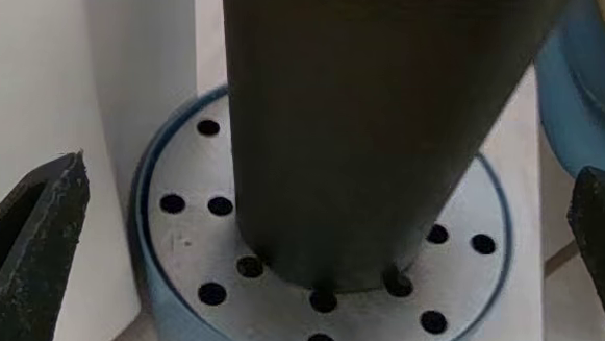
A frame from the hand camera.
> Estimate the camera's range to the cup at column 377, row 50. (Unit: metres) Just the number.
0.123
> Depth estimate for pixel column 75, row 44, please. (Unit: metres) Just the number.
0.134
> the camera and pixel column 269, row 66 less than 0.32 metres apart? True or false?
true
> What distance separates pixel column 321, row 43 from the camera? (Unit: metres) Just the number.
0.126
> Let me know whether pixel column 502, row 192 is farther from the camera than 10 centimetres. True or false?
true
